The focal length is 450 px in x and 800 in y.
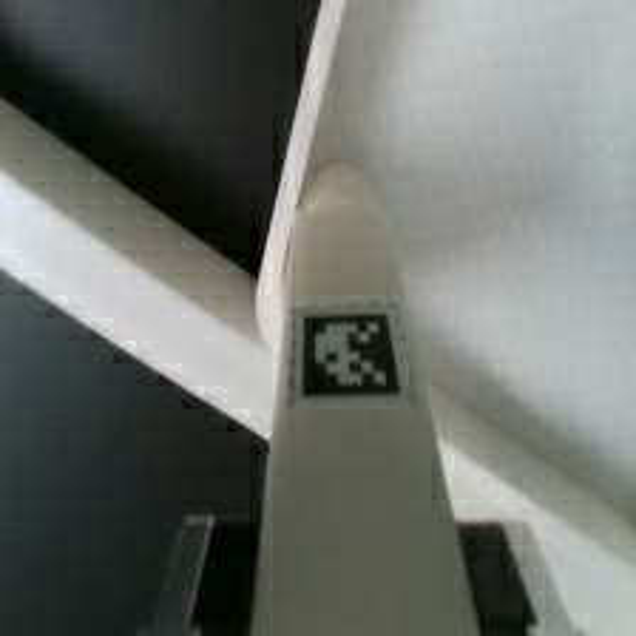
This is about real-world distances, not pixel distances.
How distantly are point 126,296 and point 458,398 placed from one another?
13.5 centimetres

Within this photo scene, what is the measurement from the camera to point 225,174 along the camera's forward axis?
0.18m

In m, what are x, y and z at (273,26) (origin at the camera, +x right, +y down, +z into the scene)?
(-0.018, -0.058, 0.162)

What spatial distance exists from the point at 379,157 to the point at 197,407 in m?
0.10

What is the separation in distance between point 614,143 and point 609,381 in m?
0.06

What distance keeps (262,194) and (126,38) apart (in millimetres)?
59

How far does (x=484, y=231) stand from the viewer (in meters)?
0.17

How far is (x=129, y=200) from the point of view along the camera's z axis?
0.18 meters

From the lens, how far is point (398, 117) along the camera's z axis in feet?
0.54

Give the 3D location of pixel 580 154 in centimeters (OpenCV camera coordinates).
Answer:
(9.5, -3.3, 16.6)

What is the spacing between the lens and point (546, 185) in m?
0.17

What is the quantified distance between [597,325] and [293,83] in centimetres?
13.3

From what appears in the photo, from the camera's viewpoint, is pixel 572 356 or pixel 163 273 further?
pixel 572 356

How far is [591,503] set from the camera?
0.20 meters

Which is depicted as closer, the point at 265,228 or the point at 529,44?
the point at 529,44

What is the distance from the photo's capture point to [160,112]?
6.78 inches

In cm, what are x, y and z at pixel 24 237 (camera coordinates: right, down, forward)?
(-10.5, -1.5, 15.8)

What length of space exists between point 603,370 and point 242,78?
0.16 meters

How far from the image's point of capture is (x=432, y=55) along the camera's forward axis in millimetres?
160

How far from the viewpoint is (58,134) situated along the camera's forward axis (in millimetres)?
177
